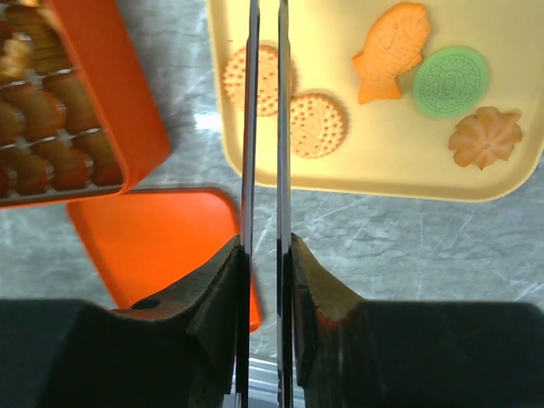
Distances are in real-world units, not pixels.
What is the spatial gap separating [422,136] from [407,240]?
0.094 m

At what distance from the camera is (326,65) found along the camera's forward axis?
0.226 meters

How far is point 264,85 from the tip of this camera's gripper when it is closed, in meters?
0.129

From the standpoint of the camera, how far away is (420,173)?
0.252m

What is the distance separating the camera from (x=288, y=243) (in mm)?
122

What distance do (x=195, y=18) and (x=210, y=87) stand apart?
0.157 ft

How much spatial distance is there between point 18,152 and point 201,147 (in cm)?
15.4

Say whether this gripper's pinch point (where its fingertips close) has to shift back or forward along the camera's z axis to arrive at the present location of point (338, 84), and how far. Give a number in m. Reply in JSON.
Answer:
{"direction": "forward", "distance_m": 0.081}

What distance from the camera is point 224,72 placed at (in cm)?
23.6

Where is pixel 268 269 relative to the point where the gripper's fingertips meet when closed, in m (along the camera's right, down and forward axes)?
(-0.005, 0.050, 0.191)

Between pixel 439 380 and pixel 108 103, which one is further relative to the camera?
pixel 108 103

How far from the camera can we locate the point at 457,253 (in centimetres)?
28.4

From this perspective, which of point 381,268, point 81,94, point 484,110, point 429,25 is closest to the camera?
point 429,25

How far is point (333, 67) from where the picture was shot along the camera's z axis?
22.6cm

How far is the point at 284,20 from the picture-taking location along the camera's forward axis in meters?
0.139

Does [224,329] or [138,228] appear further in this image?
[138,228]

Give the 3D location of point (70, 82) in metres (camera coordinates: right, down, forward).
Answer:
(-0.151, -0.087, 0.240)

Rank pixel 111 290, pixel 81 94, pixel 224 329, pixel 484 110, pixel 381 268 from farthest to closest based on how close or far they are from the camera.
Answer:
pixel 111 290, pixel 381 268, pixel 81 94, pixel 484 110, pixel 224 329

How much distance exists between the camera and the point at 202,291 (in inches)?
3.32

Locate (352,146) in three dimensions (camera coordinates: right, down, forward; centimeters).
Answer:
(5.6, -4.2, 25.2)

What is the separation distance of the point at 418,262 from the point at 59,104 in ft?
1.050

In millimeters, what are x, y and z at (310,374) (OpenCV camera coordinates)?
(6, 32, 62)

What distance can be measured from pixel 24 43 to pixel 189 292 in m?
0.249

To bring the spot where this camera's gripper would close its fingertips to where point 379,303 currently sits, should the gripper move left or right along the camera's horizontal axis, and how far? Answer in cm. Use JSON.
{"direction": "right", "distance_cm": 1.6}

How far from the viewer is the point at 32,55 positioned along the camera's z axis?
0.233 meters

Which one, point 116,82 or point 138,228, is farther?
point 138,228

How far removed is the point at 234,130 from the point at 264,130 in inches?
0.98
